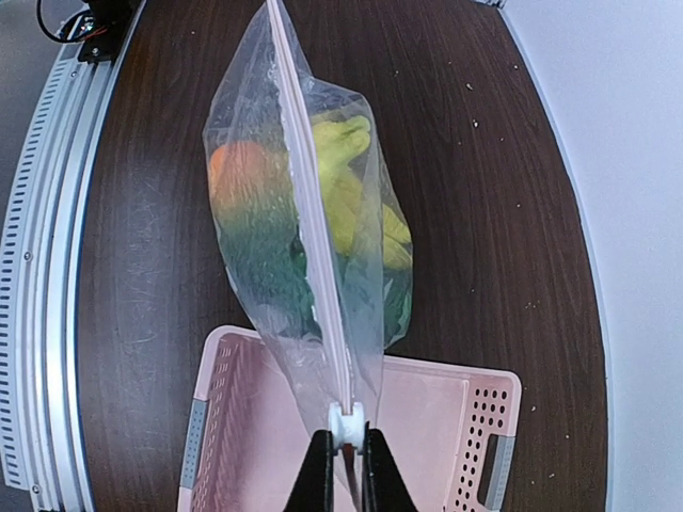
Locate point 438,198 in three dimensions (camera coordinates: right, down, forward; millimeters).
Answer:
(115, -69, 446)

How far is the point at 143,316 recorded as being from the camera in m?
0.334

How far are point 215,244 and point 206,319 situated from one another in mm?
80

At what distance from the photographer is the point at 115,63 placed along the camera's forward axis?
1.317 ft

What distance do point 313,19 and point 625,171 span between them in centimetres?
54.2

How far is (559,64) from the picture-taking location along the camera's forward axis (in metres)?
0.531

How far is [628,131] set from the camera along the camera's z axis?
414 mm

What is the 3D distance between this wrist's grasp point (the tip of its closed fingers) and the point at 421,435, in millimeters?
315

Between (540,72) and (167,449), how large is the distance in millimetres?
843

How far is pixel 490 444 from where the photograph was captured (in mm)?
316

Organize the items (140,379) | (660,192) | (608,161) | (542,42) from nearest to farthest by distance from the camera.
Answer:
(140,379), (660,192), (608,161), (542,42)

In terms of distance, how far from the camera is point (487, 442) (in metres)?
0.321

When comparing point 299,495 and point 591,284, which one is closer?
point 299,495

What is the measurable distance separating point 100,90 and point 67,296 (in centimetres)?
28.4

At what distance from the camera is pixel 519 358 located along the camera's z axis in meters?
0.413

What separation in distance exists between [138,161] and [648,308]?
0.713 metres

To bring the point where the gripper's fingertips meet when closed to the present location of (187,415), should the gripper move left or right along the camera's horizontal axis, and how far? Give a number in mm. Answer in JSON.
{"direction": "left", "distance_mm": 163}

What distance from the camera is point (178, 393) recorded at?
322 millimetres

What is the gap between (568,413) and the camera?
0.409 metres

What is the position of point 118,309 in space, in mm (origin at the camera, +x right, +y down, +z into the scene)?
(-242, 60, 329)

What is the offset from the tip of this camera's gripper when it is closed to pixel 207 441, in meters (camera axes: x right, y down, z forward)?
(-0.119, 0.104, 0.171)

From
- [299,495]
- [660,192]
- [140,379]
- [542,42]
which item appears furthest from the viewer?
[542,42]

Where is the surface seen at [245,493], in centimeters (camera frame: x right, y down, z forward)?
(-10.3, 24.4, 30.4)

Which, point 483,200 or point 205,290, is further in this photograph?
point 483,200

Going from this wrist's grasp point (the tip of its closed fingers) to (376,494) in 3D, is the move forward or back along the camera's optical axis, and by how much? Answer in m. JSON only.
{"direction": "back", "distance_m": 0.030}

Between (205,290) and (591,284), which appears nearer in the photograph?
(205,290)

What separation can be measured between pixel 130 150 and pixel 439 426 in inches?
19.15
